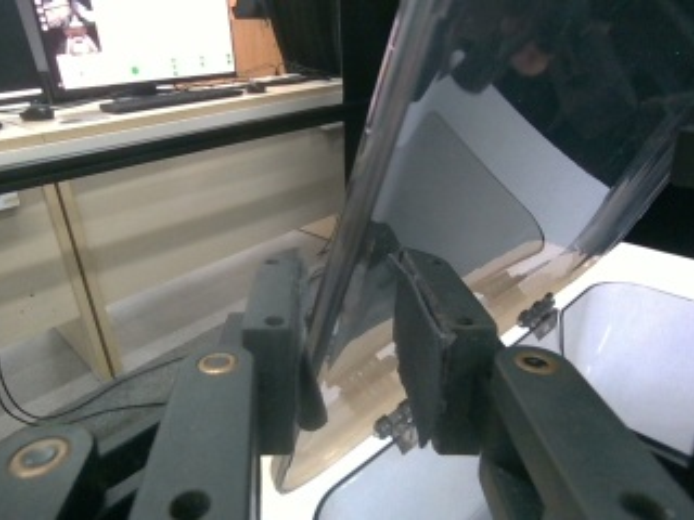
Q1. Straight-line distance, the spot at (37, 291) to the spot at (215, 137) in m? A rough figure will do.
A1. About 0.6 m

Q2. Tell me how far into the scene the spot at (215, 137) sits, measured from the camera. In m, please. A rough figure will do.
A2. About 1.0 m

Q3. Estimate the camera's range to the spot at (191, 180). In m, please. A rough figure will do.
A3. About 1.4 m

